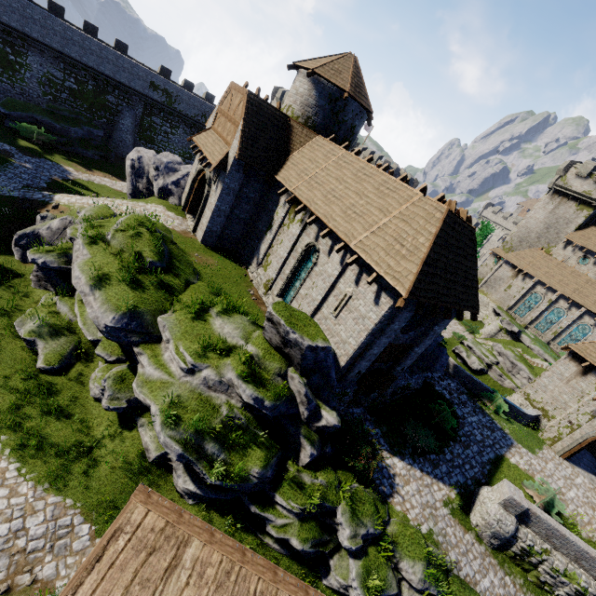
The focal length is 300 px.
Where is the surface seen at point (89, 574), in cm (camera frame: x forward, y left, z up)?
(473, 330, -438)

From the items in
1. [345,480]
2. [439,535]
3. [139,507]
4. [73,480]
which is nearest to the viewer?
[139,507]

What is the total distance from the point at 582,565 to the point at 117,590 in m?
20.8

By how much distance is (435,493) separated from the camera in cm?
1509

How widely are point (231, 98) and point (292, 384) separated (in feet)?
57.2

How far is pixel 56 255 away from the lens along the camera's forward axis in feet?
47.0

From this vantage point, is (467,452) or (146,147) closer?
(467,452)

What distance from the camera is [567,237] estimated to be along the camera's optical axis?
39750 mm

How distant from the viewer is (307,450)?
1127cm

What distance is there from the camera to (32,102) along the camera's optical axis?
32000 millimetres

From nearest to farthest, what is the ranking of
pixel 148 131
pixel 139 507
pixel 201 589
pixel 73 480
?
1. pixel 201 589
2. pixel 139 507
3. pixel 73 480
4. pixel 148 131

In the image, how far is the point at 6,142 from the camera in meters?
25.6

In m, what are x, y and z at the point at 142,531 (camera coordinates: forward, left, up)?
(5.45, 2.85, -4.27)

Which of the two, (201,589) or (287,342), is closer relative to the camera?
(201,589)

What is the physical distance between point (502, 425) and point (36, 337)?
26959 millimetres

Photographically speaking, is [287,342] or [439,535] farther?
[439,535]

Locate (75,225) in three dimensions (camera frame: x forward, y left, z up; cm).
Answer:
(1602, 1194, 388)

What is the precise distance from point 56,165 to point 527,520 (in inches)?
1672

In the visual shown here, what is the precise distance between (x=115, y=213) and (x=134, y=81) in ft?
92.5

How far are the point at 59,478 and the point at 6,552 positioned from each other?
189 centimetres

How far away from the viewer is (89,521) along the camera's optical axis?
9562mm

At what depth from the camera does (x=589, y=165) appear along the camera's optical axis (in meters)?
38.4

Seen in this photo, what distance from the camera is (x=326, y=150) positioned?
17422mm
